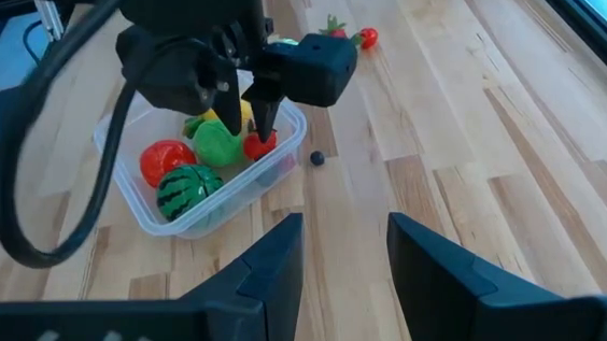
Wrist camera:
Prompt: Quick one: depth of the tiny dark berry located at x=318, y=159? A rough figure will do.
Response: Its depth is about 15 inches.

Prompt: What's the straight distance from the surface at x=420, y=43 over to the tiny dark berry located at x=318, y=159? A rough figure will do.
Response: Best guess: 9 inches.

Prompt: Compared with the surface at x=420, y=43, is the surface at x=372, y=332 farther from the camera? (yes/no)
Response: no

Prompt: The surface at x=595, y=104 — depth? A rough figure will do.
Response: Depth: 15 inches.

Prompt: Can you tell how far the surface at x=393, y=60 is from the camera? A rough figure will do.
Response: 18 inches.

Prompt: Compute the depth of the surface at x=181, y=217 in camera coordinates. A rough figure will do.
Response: Somewhere near 12 inches.

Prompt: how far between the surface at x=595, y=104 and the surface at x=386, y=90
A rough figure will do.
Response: My estimate is 9 inches.

